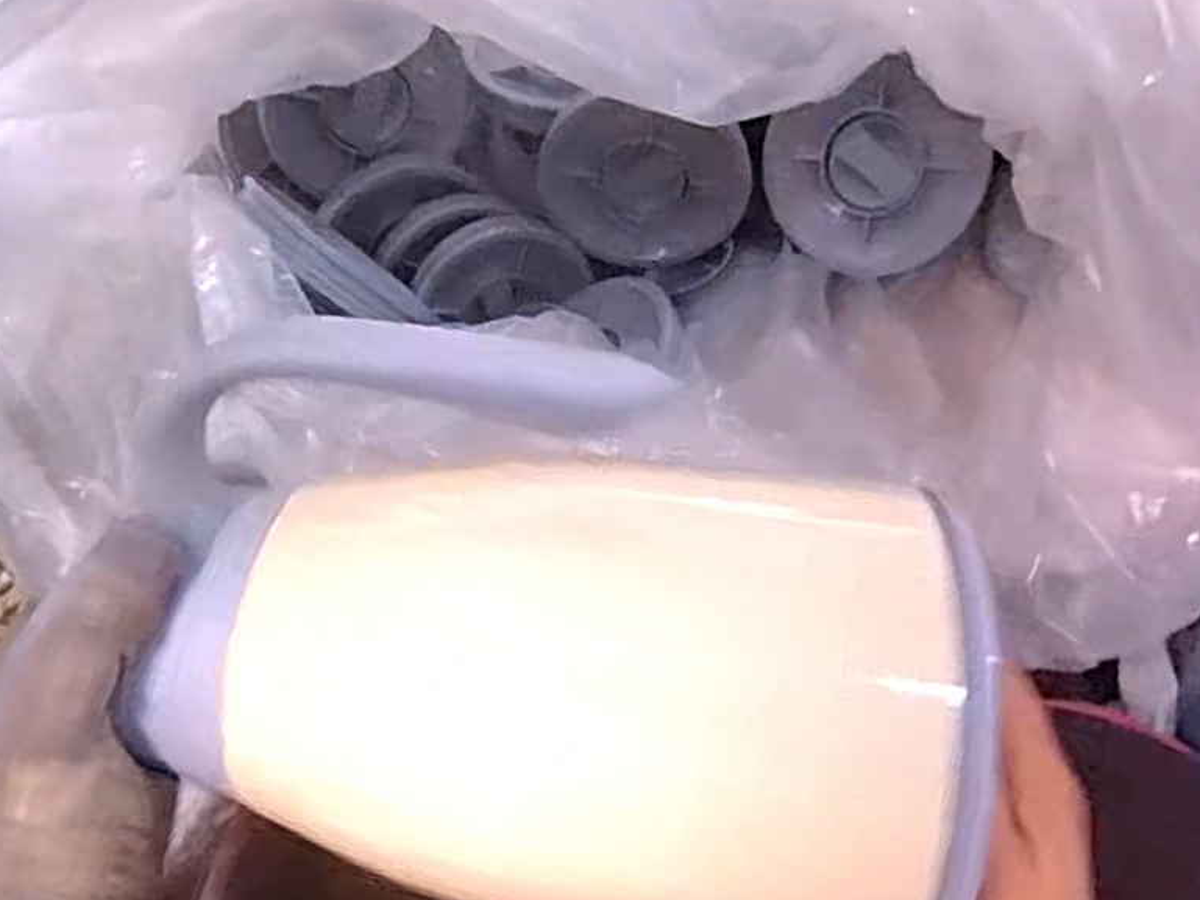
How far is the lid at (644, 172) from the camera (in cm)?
64.7
